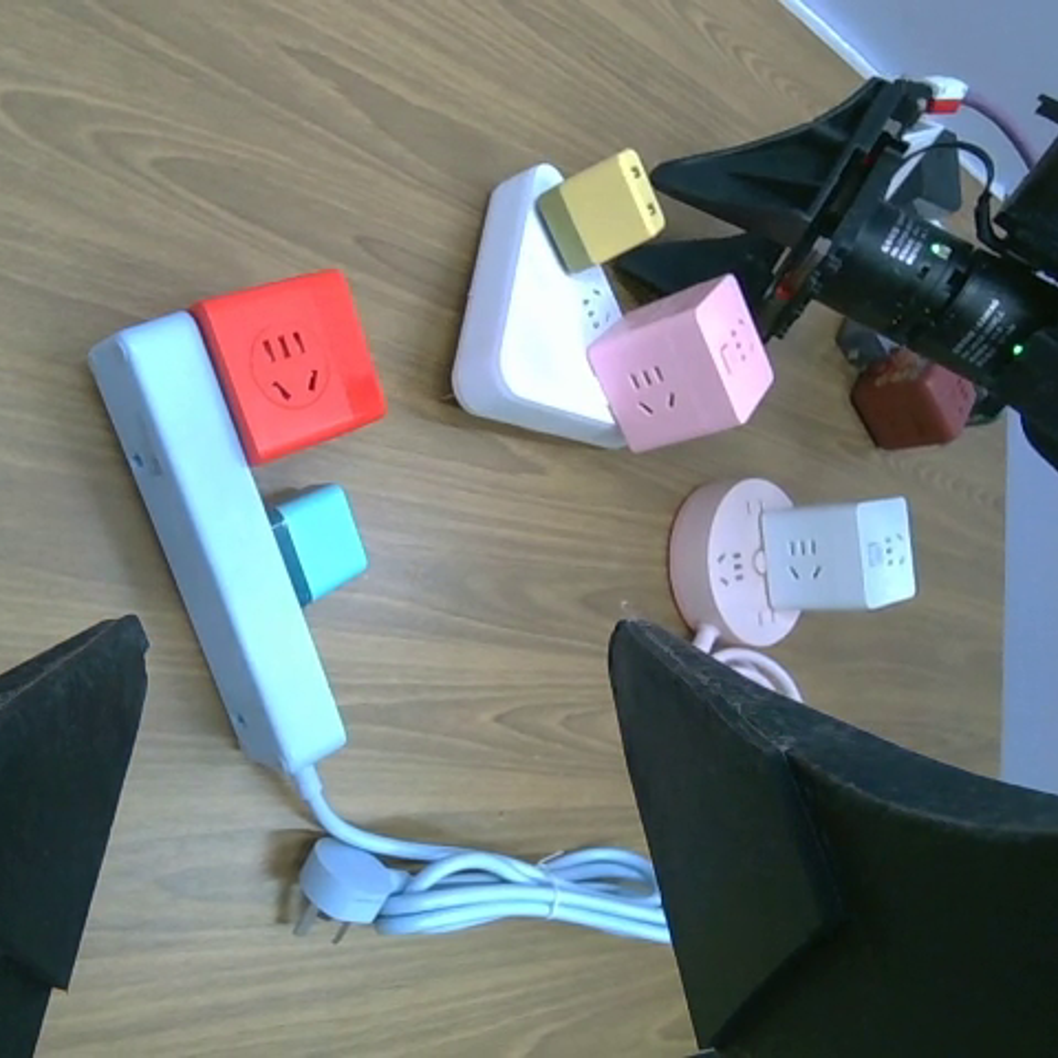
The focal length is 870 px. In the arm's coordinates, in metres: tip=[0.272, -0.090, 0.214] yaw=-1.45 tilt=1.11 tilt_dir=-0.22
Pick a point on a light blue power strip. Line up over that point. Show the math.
Light blue power strip: at (153, 369)
Where the gripper would land: (86, 638)
Gap right in the picture ~ 0.005 m
Gap up in the picture ~ 0.088 m
Picture right, in the arm's axes = (cos(yaw), sin(yaw)) = (cos(-1.45), sin(-1.45)) = (0.121, -0.993)
Picture up, in the arm's axes = (-sin(yaw), cos(yaw)) = (0.993, 0.121)
Move = gap right * picture right + gap up * picture up = 0.005 * (0.121, -0.993) + 0.088 * (0.993, 0.121) = (0.088, 0.006) m
New position = tip + move = (0.272, -0.090) + (0.088, 0.006) = (0.360, -0.084) m
Distance to move = sqrt(0.088**2 + 0.006**2) = 0.088 m
Lined up before moving (within 0.02 m)? 0.088 >= 0.02, so no
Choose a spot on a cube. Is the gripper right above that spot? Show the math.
Cube: at (605, 210)
Where the gripper would land: (86, 638)
Gap right in the picture ~ 0.202 m
Gap up in the picture ~ 0.192 m
Picture right, in the arm's axes = (cos(yaw), sin(yaw)) = (cos(-1.45), sin(-1.45)) = (0.121, -0.993)
Picture up, in the arm's axes = (-sin(yaw), cos(yaw)) = (0.993, 0.121)
Move = gap right * picture right + gap up * picture up = 0.202 * (0.121, -0.993) + 0.192 * (0.993, 0.121) = (0.215, -0.177) m
New position = tip + move = (0.272, -0.090) + (0.215, -0.177) = (0.487, -0.267) m
Distance to move = sqrt(0.215**2 + (-0.177)**2) = 0.278 m
Lined up (within 0.02 m)? 0.278 >= 0.02, so no
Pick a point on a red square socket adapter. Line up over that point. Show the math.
Red square socket adapter: at (285, 340)
Where the gripper would land: (86, 638)
Gap right in the picture ~ 0.048 m
Gap up in the picture ~ 0.104 m
Picture right, in the arm's axes = (cos(yaw), sin(yaw)) = (cos(-1.45), sin(-1.45)) = (0.121, -0.993)
Picture up, in the arm's axes = (-sin(yaw), cos(yaw)) = (0.993, 0.121)
Move = gap right * picture right + gap up * picture up = 0.048 * (0.121, -0.993) + 0.104 * (0.993, 0.121) = (0.109, -0.035) m
New position = tip + move = (0.272, -0.090) + (0.109, -0.035) = (0.381, -0.125) m
Distance to move = sqrt(0.109**2 + (-0.035)**2) = 0.114 m
Lined up before moving (within 0.02 m)? 0.114 >= 0.02, so no
